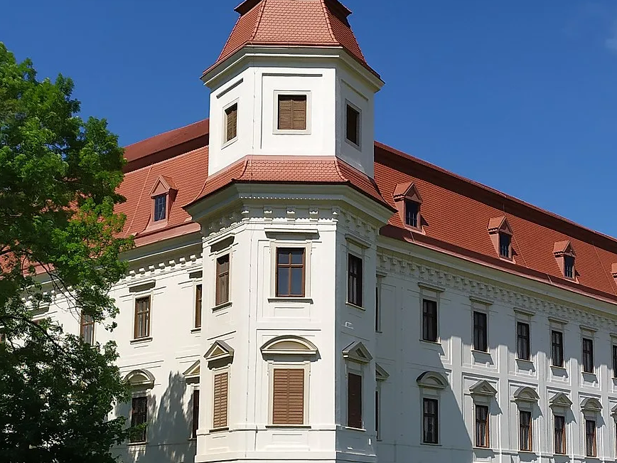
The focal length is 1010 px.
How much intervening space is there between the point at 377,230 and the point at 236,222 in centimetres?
485

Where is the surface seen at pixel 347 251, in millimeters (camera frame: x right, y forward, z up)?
(1236, 31178, -639)

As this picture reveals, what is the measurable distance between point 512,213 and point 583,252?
5642 mm

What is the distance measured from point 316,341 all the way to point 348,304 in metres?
1.85

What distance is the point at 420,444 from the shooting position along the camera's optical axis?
34.5 m

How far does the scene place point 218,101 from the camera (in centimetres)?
3355

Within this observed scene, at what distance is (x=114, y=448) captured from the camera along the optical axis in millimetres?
36609

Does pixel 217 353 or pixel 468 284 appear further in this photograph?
pixel 468 284

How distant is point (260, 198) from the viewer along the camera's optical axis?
30.6 m

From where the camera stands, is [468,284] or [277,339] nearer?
[277,339]

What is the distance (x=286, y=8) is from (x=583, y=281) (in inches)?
807

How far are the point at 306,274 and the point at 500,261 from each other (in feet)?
41.2

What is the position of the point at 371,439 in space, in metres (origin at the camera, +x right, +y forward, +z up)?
(1.95, 30.64, -6.43)

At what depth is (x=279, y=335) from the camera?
29.7 m

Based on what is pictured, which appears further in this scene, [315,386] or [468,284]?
[468,284]

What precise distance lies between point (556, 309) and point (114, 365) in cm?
1897

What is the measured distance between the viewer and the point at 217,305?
104 ft

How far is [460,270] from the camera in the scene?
37.8 meters

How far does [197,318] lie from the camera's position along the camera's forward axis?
114 ft

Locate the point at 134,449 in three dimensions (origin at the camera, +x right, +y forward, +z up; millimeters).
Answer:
(-6222, 35820, -7835)

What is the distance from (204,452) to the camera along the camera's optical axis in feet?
101
